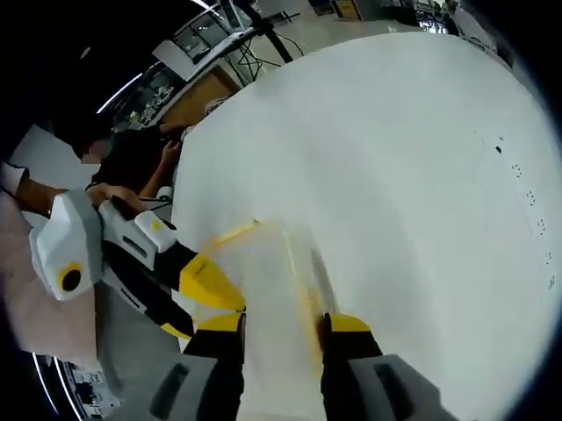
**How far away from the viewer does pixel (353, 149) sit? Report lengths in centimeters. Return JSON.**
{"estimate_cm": 20.2}

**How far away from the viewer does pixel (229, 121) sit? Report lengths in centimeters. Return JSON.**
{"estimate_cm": 36.8}

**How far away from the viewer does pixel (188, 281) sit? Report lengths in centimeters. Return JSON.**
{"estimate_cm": 10.1}

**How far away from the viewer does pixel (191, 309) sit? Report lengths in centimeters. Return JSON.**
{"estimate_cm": 24.3}

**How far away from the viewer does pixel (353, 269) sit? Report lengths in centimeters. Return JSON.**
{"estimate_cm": 16.5}

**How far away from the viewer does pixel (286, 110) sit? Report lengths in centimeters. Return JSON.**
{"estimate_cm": 28.4}

